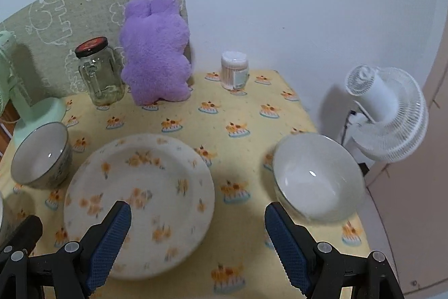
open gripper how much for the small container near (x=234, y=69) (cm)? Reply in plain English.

To fit around the small container near (x=234, y=69), the fingers should spread 5.7 centimeters.

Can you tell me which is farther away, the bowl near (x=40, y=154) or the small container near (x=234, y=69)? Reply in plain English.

Of the bowl near (x=40, y=154) and the small container near (x=234, y=69), the more remote from the camera is the small container.

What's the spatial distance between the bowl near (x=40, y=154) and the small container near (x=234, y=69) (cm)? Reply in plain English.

The estimated distance from the small container near (x=234, y=69) to the bowl near (x=40, y=154) is 40.1 centimeters.

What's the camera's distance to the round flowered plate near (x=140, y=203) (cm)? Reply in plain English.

Measured from the camera, the round flowered plate near (x=140, y=203) is 27.2 centimeters away.

